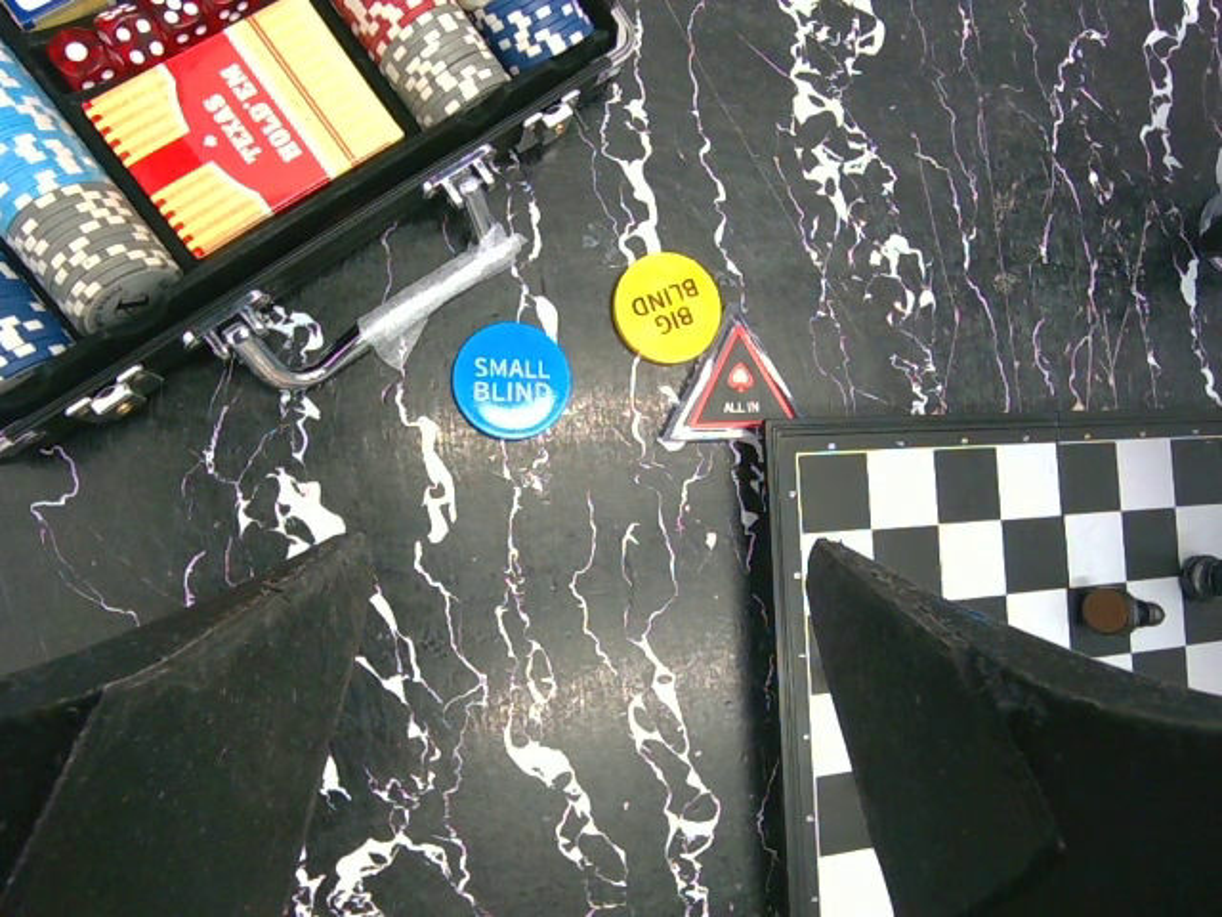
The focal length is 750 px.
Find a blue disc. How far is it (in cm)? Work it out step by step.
Pixel: (510, 371)
Opposite edges: (453, 381), (569, 381)
Apparent size = 569 - 453 = 116 px
Real size: about 4.9 cm
Distance = focal length * real size / apparent size = 750 * 4.9 / 116 = 31.7 cm
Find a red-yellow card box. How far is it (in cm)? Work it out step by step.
Pixel: (235, 128)
Opposite edges: (140, 183), (346, 59)
Apparent size = sqrt((346 - 140)^2 + (183 - 59)^2) = 240 px
Real size: about 8.9 cm
Distance = focal length * real size / apparent size = 750 * 8.9 / 240 = 27.8 cm
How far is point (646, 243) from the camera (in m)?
0.341
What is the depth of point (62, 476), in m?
0.280
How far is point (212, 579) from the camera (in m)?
0.291
